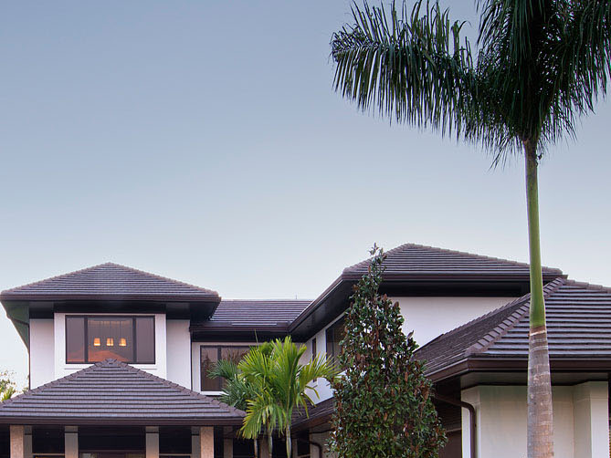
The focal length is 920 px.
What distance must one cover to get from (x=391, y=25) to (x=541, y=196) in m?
2.82

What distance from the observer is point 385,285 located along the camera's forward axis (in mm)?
22545

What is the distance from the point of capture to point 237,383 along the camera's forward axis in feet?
74.6

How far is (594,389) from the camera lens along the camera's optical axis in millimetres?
15562

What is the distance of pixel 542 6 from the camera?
1160 centimetres

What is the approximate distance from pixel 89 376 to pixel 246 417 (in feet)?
14.6

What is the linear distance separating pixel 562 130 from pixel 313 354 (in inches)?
635

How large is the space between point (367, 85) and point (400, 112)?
55 cm

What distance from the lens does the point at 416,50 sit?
40.3 feet

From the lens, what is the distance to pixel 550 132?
12.0 meters

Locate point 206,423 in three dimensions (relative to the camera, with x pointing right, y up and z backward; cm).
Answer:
(-220, -434, -2016)

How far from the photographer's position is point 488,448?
51.1ft

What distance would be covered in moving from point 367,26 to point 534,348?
4505 mm

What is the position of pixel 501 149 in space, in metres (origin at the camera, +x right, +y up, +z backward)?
(2.32, 0.93, -12.30)

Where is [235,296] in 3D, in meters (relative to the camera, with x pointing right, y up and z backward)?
(-3.10, -2.92, -39.70)

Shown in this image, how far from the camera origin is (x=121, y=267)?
27325mm

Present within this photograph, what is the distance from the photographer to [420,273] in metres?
23.5
